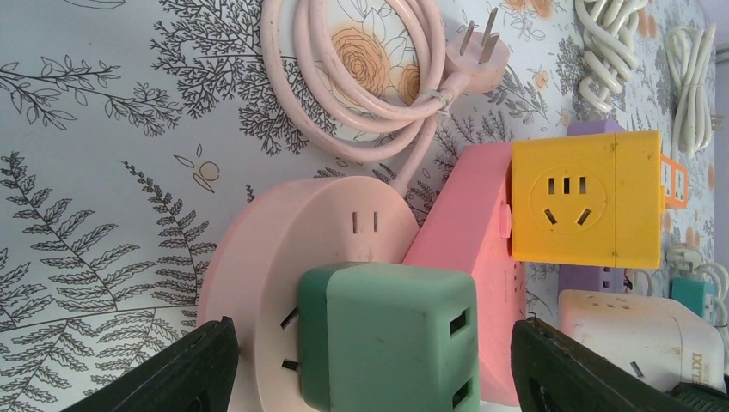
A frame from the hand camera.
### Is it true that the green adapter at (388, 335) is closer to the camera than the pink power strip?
Yes

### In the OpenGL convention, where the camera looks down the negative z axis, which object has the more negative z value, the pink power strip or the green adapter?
The pink power strip

